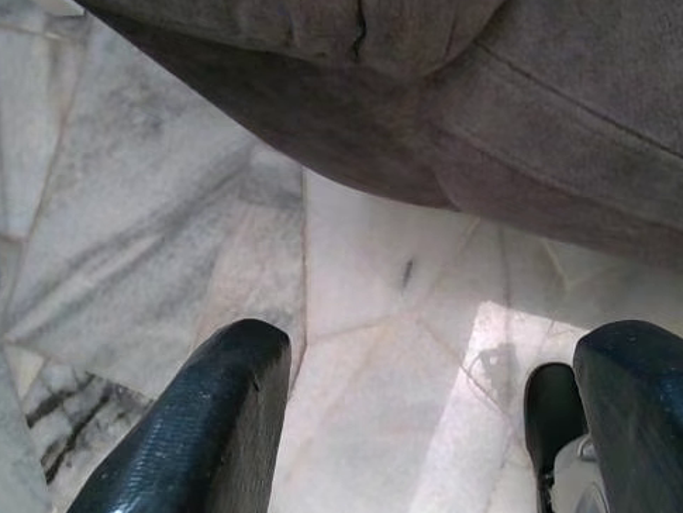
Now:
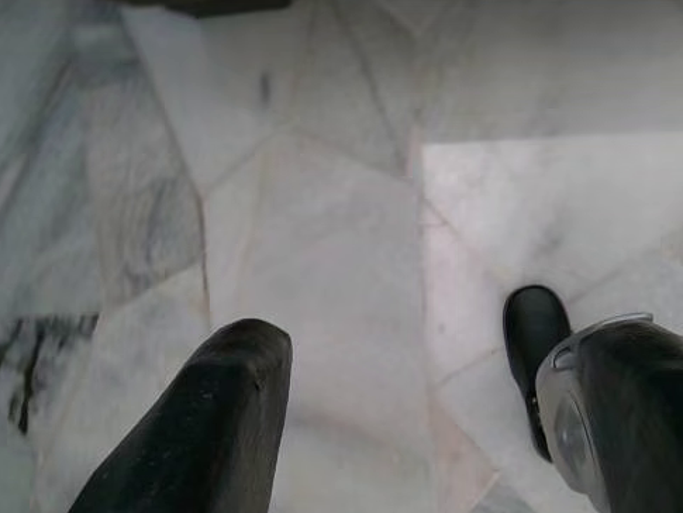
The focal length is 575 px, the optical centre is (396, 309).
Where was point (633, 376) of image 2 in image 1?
on the gripper
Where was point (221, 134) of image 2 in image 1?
[351, 295]
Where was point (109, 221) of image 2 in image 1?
[214, 326]
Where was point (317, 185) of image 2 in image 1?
[421, 379]
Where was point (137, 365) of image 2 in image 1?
hidden
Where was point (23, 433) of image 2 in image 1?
[48, 481]
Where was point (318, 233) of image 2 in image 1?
[405, 424]
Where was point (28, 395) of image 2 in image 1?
[69, 448]
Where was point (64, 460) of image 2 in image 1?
out of view
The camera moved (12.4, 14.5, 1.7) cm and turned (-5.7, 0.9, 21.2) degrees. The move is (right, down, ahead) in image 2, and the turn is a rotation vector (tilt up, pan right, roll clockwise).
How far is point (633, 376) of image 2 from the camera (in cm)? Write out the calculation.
In image 1: it moves with the camera, so can't triangulate
Depth by eye ≈ 8.0 cm
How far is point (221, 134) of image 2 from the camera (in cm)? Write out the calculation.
In image 1: (351, 295)
Lens distortion: small
Without the rotation = (351, 295) rotated by (5.7, -0.9, -21.2) degrees = (329, 258)
Parallax in y = 258 - 134 = 124 px
Pixels from centre = 258 - 309 = -51 px
Depth = (focal length · move down - pixels from centre · move ahead) / parallax = (575 · 14.5 - (-51) · 1.7) / 124 = (8337.5 - (-86.7)) / 124 = 8424.2 / 124 = 67.9 cm
